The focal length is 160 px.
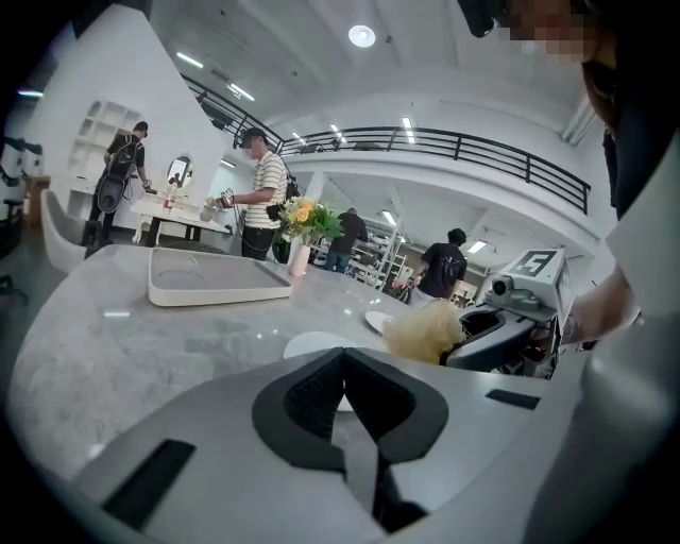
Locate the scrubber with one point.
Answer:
(422, 332)

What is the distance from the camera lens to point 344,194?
4724 mm

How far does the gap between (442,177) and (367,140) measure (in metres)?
1.891

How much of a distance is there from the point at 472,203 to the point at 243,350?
328.2 centimetres

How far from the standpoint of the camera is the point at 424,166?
2.152 meters

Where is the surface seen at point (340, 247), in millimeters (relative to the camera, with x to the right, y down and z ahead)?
(-5, -335, 2233)

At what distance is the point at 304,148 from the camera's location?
3.906 m

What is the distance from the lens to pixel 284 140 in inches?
168.78

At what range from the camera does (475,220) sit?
279.1 cm

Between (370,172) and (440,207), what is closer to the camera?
(370,172)

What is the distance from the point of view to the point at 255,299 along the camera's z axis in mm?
310

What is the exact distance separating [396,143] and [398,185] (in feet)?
2.851

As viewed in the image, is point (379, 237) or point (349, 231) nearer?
point (349, 231)

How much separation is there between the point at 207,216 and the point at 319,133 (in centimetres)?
407.3

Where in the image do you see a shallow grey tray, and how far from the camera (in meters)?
[214, 282], 0.290 meters

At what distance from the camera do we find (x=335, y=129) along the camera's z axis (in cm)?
327.4

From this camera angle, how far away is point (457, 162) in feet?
5.984

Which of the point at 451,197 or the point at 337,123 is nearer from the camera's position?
the point at 451,197

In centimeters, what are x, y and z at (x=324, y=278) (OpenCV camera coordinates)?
(-7.5, 3.8, 73.5)
